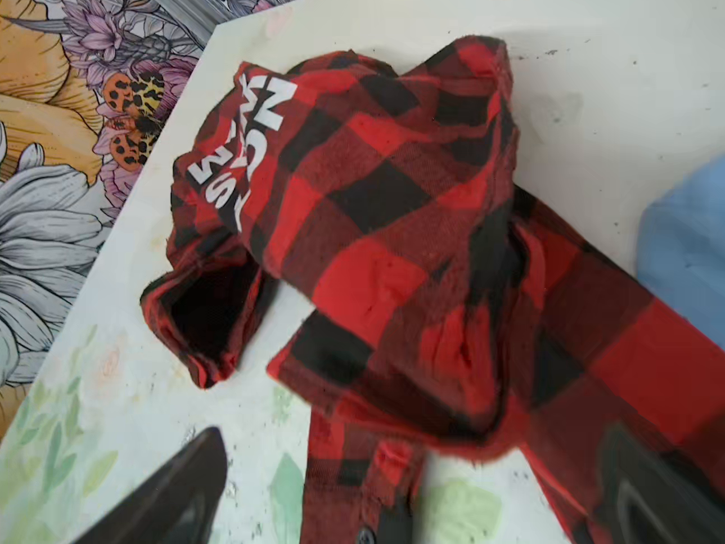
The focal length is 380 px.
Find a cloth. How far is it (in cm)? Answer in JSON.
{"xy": [480, 341], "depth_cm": 13.4}
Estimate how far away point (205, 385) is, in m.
0.288
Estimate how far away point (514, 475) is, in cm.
18.4
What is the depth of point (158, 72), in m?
0.618
